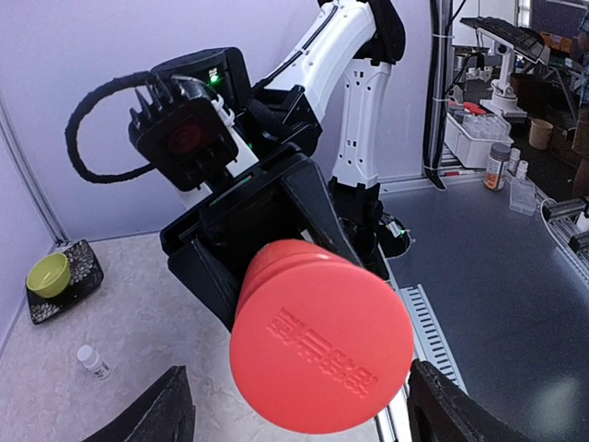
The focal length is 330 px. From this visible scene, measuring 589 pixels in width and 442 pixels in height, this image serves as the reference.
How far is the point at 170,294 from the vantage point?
55.5cm

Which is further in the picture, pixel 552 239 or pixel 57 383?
pixel 552 239

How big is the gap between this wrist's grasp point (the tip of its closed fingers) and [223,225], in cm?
9.7

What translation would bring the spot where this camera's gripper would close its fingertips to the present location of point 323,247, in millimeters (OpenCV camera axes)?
(12, -39, 59)

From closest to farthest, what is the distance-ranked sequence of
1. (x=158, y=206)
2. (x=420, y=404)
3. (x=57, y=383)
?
(x=420, y=404) → (x=57, y=383) → (x=158, y=206)

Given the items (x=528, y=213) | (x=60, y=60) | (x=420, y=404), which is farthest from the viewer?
(x=528, y=213)

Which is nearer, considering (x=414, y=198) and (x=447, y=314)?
(x=447, y=314)

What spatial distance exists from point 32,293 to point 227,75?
0.672 m

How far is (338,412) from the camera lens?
0.080 metres

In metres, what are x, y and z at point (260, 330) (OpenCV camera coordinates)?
(-0.009, 0.028, 0.081)

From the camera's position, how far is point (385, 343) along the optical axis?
0.268 ft

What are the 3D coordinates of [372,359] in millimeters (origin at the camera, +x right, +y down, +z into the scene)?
(21, 37, 81)

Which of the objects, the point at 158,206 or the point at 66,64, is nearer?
the point at 66,64

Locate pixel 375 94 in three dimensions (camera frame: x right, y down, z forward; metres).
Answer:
(0.112, -0.177, 0.421)

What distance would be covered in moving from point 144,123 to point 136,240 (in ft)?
2.176

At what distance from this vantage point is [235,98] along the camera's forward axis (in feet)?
0.772

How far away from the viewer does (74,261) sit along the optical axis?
2.072 feet

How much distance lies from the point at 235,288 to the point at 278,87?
216 mm

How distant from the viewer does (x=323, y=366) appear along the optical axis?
8.1cm

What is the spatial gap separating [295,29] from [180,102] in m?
0.547

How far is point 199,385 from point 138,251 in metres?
0.365

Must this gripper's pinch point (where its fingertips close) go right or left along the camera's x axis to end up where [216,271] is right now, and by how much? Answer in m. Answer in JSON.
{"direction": "left", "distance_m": 0.041}

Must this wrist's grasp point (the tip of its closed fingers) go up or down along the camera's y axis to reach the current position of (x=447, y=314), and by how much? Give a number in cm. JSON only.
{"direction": "down", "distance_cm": 9.5}

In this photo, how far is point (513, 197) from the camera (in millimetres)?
656

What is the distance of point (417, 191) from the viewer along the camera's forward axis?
2.382 ft

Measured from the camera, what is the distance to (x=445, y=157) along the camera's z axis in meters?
0.838

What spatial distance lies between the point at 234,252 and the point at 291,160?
60 mm
